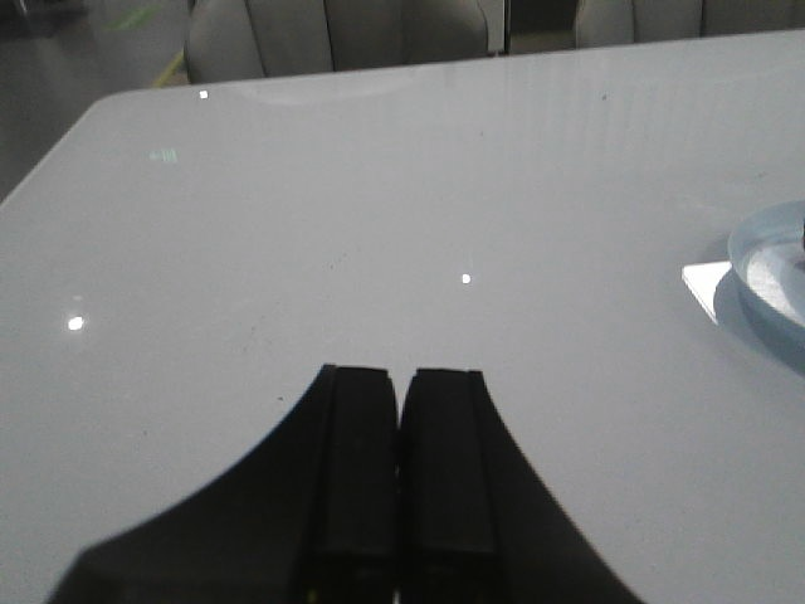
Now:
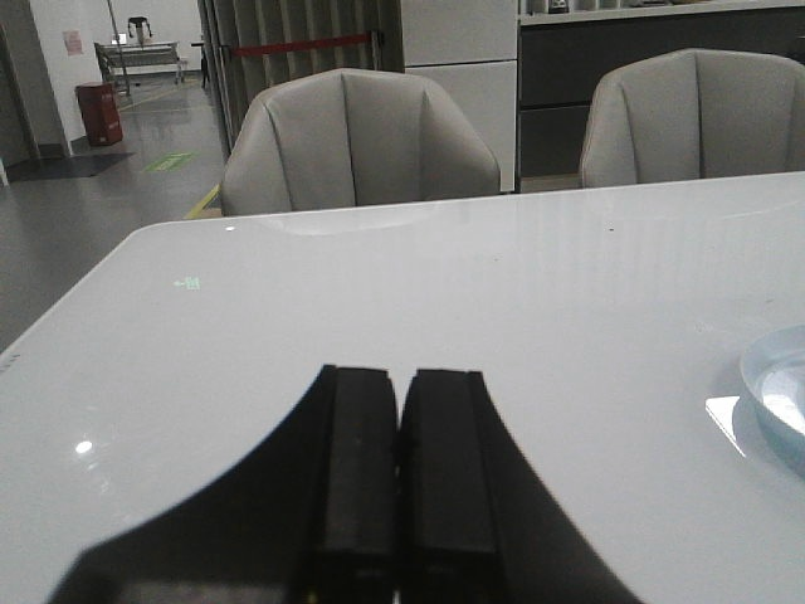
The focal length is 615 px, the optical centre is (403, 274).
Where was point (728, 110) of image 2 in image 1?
out of view
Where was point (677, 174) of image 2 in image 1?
[676, 31]
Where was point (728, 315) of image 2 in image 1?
[719, 189]
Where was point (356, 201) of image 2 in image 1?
[333, 63]
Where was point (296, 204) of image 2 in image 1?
[268, 68]
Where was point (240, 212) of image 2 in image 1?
[208, 79]
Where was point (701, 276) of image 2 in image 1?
[694, 147]
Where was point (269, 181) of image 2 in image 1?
[239, 44]
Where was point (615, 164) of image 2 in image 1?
[612, 20]
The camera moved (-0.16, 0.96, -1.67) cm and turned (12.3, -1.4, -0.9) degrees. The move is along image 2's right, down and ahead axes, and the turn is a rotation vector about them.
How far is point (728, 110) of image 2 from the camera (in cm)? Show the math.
Match in image 1: out of view, so can't triangulate
Depth: about 105.0 cm
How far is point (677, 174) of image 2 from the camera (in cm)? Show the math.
Match in image 1: (676, 31)
Lens distortion: small
Without the rotation = (676, 31) rotated by (-12.3, 1.4, 0.9) degrees = (680, 176)
Shift in x = 680 - 677 = 3 px, too small to triangulate
Depth: about 106.3 cm
